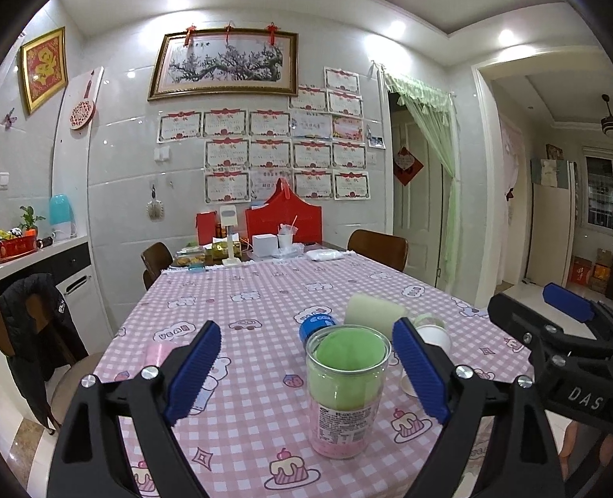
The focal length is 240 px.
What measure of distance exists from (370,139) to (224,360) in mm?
1698

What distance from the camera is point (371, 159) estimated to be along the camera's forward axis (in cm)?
163.4

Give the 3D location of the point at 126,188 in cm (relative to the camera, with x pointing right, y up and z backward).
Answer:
(-108.9, 38.0, -113.6)

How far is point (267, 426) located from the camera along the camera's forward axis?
0.738ft

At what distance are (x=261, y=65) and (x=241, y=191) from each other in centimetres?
88.4

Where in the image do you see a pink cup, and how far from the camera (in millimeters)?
[159, 353], 268 millimeters

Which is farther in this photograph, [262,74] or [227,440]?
[262,74]

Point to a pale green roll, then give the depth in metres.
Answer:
(374,313), 0.387 metres

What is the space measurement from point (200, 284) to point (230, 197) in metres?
0.79

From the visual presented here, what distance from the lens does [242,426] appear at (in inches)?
8.73

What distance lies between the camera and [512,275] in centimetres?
238.2

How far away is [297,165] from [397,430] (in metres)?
1.48

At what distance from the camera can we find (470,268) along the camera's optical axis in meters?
2.01

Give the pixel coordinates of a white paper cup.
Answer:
(430,340)

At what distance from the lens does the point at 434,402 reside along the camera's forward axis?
0.07m

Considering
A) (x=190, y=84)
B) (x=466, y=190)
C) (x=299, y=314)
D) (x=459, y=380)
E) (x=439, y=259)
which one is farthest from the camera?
(x=439, y=259)

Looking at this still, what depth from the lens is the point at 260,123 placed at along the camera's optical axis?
134.3cm

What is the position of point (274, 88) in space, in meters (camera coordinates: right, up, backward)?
(-0.203, 1.028, -1.299)

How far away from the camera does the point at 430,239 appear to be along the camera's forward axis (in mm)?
2307

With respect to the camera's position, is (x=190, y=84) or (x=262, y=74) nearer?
(x=190, y=84)

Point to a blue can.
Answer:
[317, 328]

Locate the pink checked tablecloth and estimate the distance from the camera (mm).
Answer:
(245, 308), 555 mm
